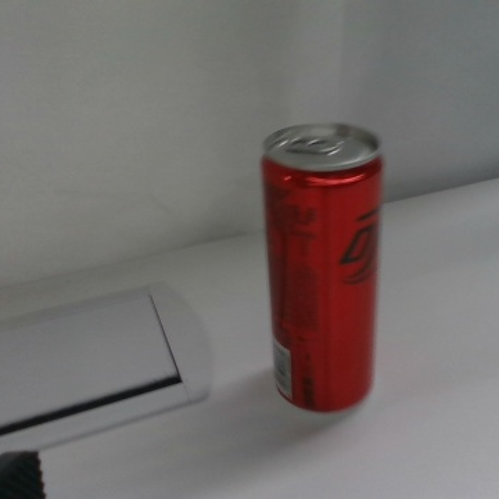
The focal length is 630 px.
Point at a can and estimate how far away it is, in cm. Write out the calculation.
Pixel: (320, 270)
Opposite edges: (269, 268), (377, 268)
Size in the image = 377 - 269 = 108 px
Real size: about 5.3 cm
Distance from the camera = focal length * real size / size in the image = 630 * 5.3 / 108 = 30.9 cm
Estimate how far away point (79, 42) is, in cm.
39.0
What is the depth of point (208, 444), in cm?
33.2
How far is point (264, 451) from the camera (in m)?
0.33
